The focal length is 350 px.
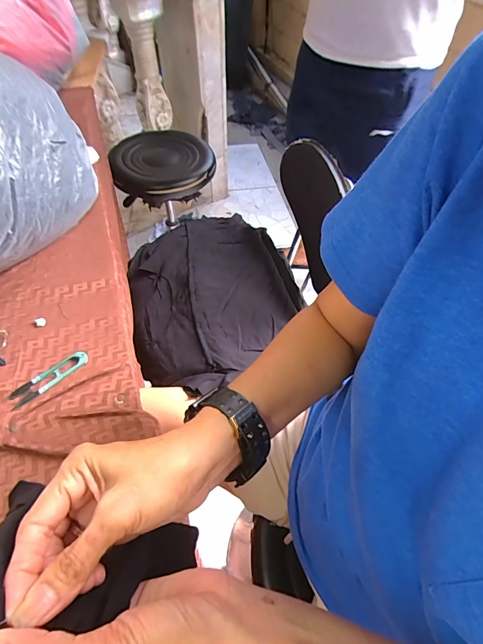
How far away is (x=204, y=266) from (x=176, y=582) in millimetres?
566

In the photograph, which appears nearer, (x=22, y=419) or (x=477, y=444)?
(x=477, y=444)

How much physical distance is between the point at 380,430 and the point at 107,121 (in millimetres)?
1401

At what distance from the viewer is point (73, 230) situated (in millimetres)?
611

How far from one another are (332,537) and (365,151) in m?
0.80

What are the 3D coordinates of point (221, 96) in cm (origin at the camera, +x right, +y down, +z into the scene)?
(-7.9, -88.5, 138.4)

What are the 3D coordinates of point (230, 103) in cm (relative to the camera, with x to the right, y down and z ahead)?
(-6.5, -135.0, 218.1)

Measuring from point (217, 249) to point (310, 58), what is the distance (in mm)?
560

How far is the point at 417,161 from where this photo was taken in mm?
217

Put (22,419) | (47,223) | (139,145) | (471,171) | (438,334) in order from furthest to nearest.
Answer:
(139,145), (47,223), (22,419), (438,334), (471,171)

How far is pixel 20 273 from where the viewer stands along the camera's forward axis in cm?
55.6

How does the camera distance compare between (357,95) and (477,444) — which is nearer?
(477,444)

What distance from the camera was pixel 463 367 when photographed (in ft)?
0.71

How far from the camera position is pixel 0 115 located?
450mm

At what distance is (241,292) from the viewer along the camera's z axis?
67.3 cm

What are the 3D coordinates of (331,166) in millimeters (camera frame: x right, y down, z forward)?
(164, -283, 641)

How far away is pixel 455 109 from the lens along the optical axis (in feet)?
0.61

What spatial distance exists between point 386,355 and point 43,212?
1.729ft

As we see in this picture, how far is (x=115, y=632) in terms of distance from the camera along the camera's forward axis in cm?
17.0

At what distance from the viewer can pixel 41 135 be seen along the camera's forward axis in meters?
0.52

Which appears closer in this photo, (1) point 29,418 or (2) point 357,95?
(1) point 29,418

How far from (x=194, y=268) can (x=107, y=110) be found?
3.048 ft

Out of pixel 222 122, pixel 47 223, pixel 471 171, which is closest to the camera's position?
pixel 471 171
